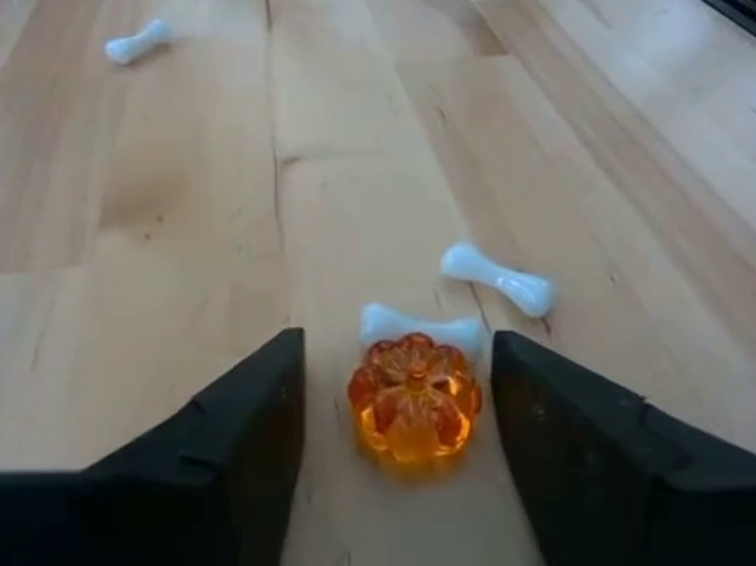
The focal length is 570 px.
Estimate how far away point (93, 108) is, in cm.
17.6
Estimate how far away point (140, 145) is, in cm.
16.2
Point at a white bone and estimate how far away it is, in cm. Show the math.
Location: (467, 267)
Endpoints: (446, 253), (552, 303)
Span in pixels = √((552 - 446)² + (303 - 253)²) = 117 px
Real span ≈ 2.5 cm
Distance from the camera = focal length × real span / span in pixels = 570 × 2.5 / 117 = 12.2 cm
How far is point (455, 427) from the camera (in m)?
0.10
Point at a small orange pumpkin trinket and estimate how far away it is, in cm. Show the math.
Location: (411, 385)
Endpoints: (400, 340), (432, 461)
Span in pixels = √((432 - 400)² + (461 - 340)²) = 125 px
Real span ≈ 2.2 cm
Distance from the camera = focal length × real span / span in pixels = 570 × 2.2 / 125 = 10.0 cm
